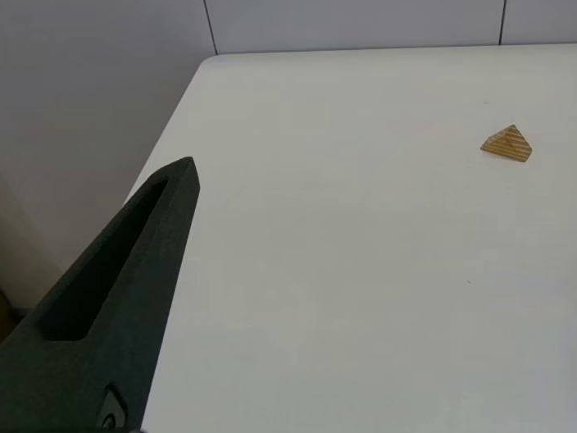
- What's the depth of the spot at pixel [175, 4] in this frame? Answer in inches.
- Looks like 27.7 inches.
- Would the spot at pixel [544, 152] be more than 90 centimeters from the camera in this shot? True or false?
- false
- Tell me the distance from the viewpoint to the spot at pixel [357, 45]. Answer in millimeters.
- Around 711 millimeters.
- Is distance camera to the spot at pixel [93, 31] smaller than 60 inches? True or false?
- true
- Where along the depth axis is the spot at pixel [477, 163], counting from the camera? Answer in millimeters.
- I'd estimate 504 millimeters.
